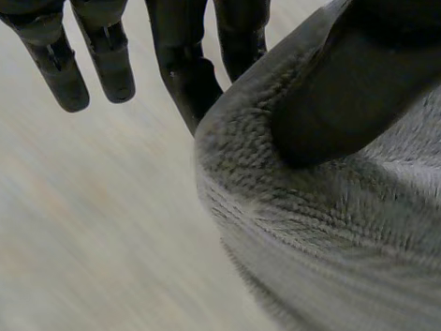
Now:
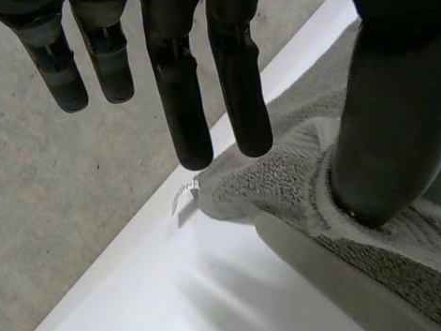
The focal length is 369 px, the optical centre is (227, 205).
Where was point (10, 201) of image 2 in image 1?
out of view
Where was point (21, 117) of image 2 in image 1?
[188, 283]
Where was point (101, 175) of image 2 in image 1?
out of view
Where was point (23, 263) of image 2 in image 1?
out of view
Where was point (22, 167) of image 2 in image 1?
out of view
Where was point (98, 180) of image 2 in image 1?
out of view
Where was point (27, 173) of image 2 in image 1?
out of view
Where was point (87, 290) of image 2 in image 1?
out of view
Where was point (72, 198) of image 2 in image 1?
out of view
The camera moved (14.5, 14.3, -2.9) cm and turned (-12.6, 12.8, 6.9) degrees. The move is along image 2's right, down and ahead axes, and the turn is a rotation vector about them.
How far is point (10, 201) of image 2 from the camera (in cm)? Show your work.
Match in image 1: out of view, so can't triangulate
Depth ≈ 55.8 cm
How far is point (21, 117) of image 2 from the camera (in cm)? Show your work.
Match in image 1: (188, 283)
Lens distortion: small
Corrected for the turn = (188, 283) rotated by (12.6, -12.8, -6.9) degrees = (108, 212)
Disparity in y = 212 - 117 = 95 px
Pixels from centre = 212 - 205 = 7 px
Depth = (focal length · move down - pixels from centre · move ahead) / disparity = (369 · 14.3 - 7 · (-2.9)) / 95 = (5276.7 - (-20.3)) / 95 = 5297 / 95 = 55.8 cm
